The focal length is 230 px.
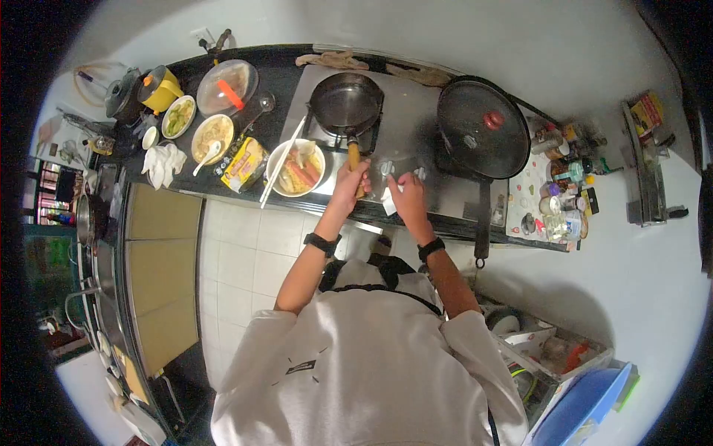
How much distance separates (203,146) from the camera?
0.56 metres

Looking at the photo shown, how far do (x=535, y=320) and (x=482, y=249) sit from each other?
0.78 m

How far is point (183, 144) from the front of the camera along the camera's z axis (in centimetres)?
66.7

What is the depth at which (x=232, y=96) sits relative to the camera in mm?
531

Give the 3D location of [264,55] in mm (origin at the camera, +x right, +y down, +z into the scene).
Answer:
(-371, -581, 578)

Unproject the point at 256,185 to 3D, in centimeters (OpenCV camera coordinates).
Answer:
(-32.9, -10.3, 59.8)

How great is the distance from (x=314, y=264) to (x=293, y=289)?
66mm

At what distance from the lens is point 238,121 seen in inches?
23.94

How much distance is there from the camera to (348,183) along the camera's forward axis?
454mm

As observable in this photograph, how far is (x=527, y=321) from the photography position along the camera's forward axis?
83.4 centimetres

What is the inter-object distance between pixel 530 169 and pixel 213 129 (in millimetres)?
1120

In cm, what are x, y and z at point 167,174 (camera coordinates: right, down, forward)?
(-69.3, -16.1, 53.5)

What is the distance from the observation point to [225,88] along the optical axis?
0.51 m

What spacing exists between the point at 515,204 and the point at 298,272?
713mm

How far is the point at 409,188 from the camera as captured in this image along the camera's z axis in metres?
0.54

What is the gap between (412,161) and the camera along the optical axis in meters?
0.63
